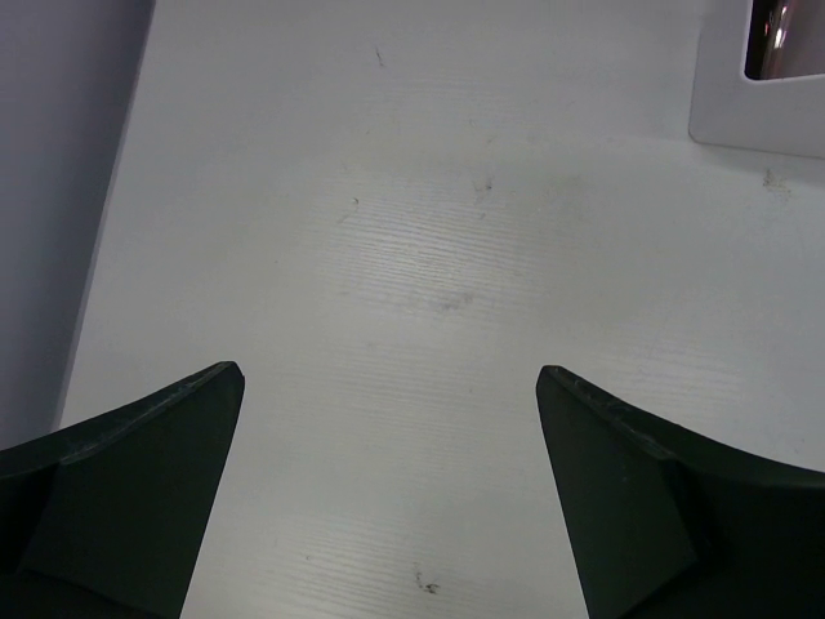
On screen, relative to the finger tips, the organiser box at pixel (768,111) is higher.
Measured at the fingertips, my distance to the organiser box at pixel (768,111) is 30 cm.
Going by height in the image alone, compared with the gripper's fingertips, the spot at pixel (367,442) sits lower.
